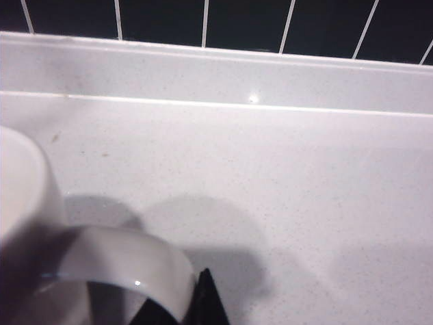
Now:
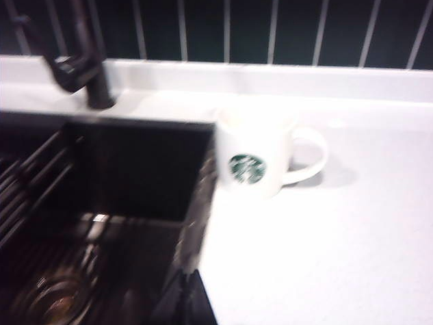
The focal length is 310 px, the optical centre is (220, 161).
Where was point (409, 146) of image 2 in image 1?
[364, 209]
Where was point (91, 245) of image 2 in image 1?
out of view
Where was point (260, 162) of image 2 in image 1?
out of view
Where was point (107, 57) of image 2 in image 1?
out of view
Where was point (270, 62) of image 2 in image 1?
[120, 34]
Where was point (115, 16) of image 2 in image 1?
out of view
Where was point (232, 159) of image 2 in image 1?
out of view
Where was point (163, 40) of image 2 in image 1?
out of view
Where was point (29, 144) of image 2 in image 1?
out of view
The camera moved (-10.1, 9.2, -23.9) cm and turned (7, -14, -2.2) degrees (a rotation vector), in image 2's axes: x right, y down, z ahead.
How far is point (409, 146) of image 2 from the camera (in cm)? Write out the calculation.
Match in image 1: (364, 209)
Lens distortion: small
With the camera's turn undone = (364, 209) rotated by (-7, 14, 2.2) degrees = (474, 269)
Parallax in y = 269 − 146 = 123 px
Pixels from centre = 269 − 161 = 108 px
Depth = (focal length × move down − pixels from centre × move ahead) / parallax = (310 × 9.2 − 108 × (-23.9)) / 123 = (2852 − (-2581.2)) / 123 = 5433.2 / 123 = 44.2 cm
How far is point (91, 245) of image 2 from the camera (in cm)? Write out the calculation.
Match in image 1: out of view, so can't triangulate
Depth ≈ 55.3 cm
